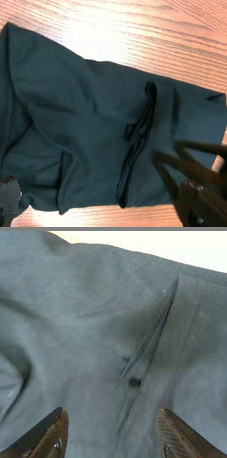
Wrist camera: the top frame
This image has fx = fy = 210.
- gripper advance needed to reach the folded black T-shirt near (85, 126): 7.7 in
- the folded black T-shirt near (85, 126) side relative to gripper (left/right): left
